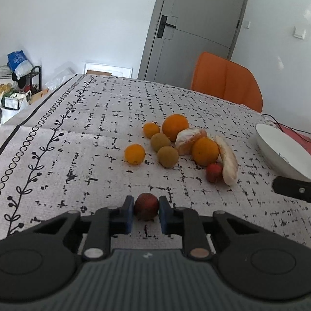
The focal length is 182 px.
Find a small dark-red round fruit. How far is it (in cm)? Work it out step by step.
Location: (146, 206)
Opposite edges: (146, 192), (146, 221)
Span in pixels = 221 - 192 = 29 px
True span: about 2.4 cm
Depth = focal length * true span / span in pixels = 182 * 2.4 / 29 = 15.1 cm
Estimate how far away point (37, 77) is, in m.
1.437
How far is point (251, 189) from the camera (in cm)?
22.8
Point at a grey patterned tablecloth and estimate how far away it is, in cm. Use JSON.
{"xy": [57, 150], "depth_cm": 20.5}
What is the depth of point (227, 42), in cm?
144.1
